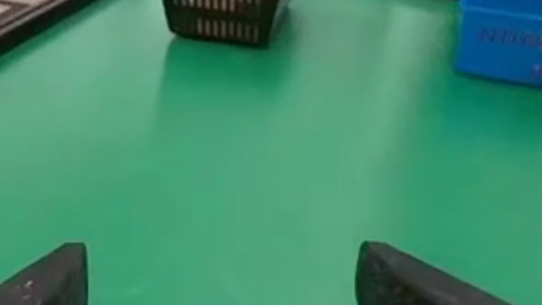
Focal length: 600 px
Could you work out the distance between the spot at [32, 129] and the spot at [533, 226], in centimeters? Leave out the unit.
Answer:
30.2
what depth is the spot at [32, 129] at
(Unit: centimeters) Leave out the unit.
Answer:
37.4
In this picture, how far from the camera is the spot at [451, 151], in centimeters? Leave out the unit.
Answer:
40.5
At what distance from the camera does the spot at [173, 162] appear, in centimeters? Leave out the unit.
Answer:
36.1
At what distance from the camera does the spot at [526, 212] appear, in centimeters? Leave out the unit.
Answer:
35.8
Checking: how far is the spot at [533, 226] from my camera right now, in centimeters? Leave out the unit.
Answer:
34.6
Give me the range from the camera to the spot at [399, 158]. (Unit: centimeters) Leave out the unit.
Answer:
39.2
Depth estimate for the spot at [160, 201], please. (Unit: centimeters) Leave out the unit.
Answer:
32.7
